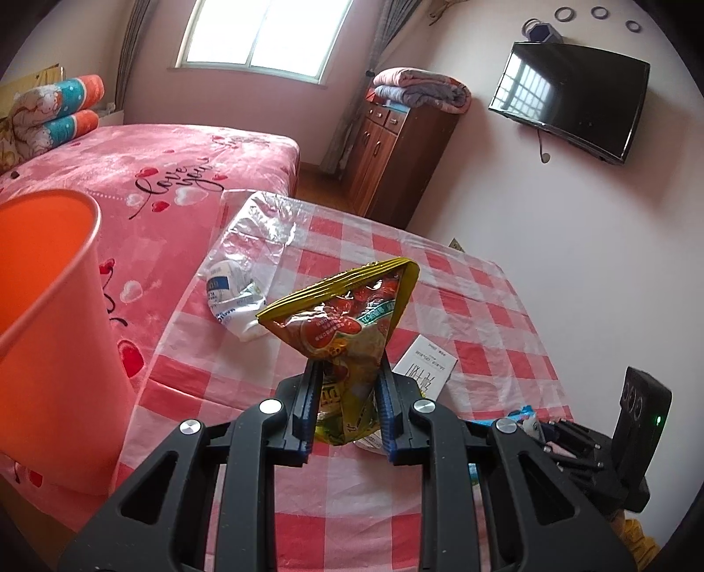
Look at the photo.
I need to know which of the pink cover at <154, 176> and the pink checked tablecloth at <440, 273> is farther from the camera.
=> pink cover
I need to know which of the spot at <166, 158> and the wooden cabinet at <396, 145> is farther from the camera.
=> wooden cabinet at <396, 145>
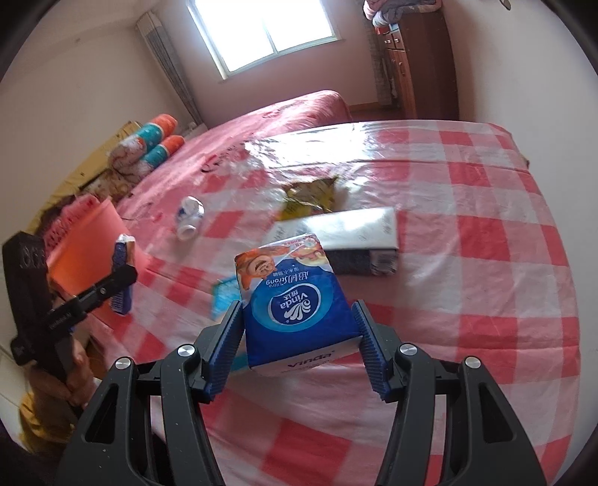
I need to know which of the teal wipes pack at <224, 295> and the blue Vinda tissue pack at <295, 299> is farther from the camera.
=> teal wipes pack
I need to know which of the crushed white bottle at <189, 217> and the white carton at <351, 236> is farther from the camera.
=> crushed white bottle
